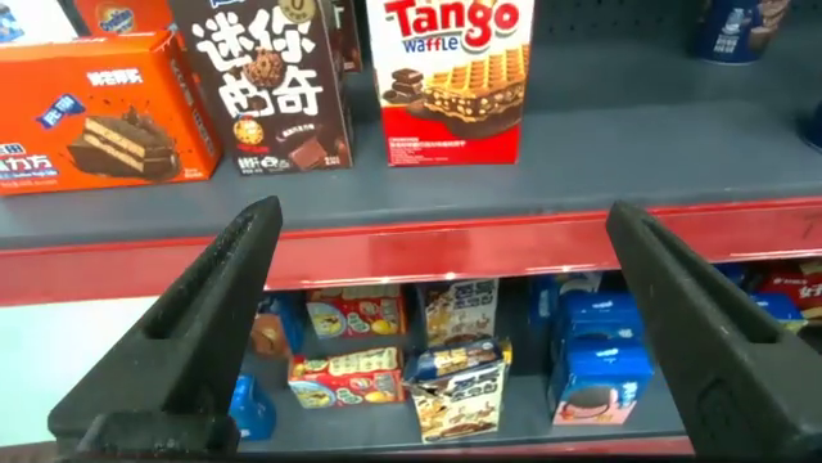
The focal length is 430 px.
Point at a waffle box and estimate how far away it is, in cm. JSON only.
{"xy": [452, 77], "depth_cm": 27.8}
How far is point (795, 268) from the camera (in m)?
0.607
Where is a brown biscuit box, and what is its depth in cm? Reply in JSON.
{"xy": [265, 84], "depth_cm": 27.7}
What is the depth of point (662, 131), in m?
0.351
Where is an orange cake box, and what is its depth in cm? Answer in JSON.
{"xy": [90, 109], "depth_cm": 28.7}
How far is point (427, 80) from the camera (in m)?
0.279
